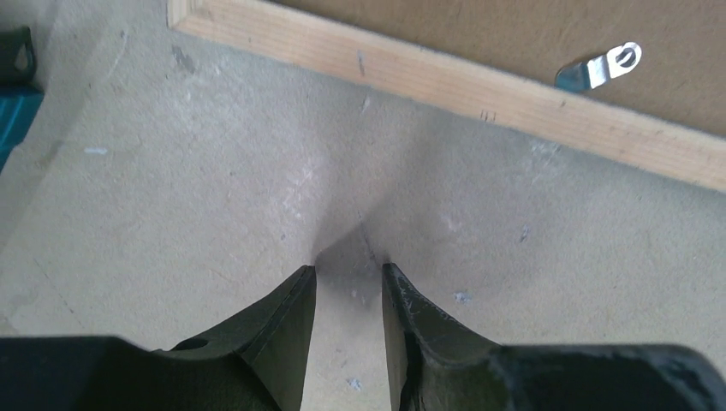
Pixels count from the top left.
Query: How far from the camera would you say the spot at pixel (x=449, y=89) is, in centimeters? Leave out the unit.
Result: 10.9
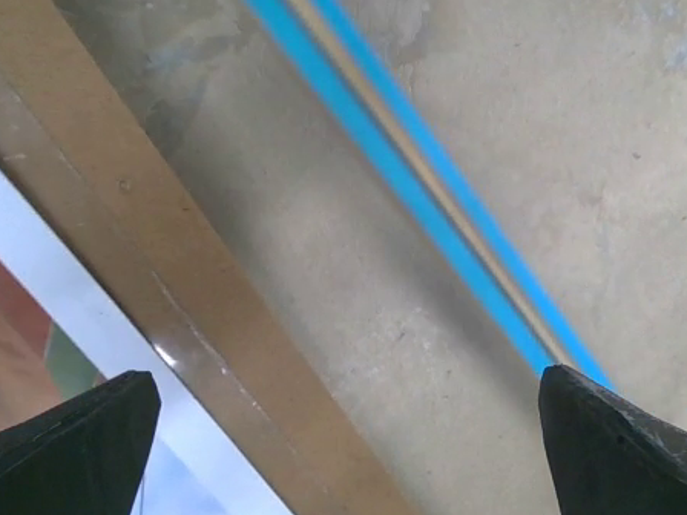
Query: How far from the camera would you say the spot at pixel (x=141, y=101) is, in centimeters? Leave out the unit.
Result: 23.0
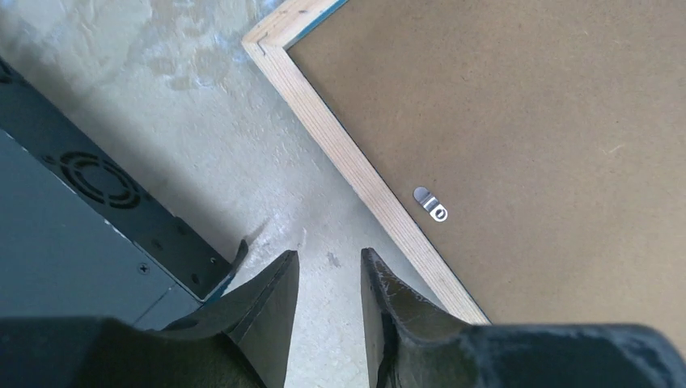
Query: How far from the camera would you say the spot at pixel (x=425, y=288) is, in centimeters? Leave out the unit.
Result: 20.1
